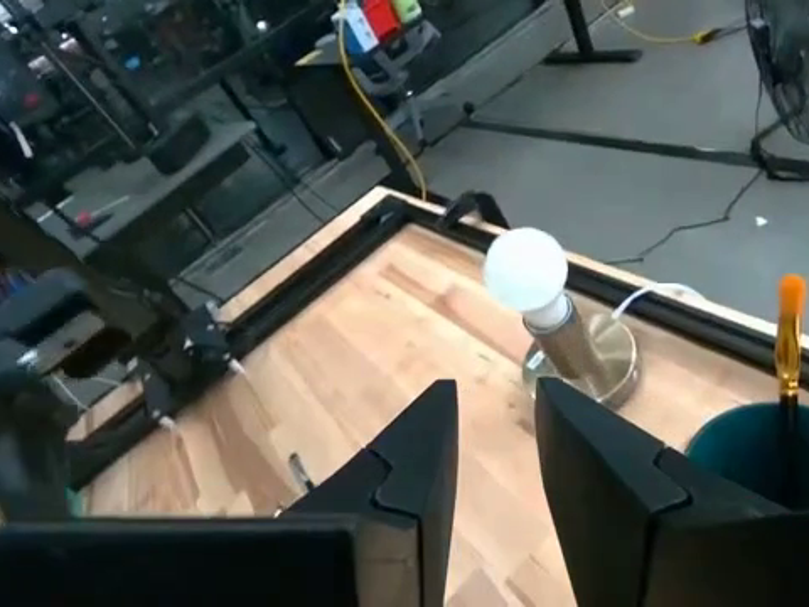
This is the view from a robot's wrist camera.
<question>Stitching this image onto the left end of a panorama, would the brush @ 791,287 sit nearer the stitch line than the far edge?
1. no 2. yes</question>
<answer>2</answer>
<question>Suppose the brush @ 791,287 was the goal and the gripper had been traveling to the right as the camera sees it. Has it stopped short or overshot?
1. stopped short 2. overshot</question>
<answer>1</answer>
